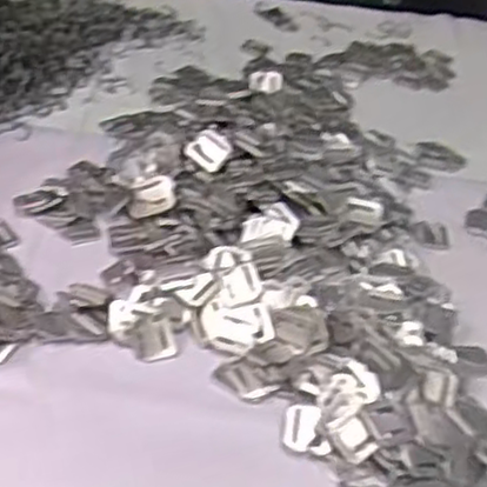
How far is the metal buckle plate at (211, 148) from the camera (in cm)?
84.4
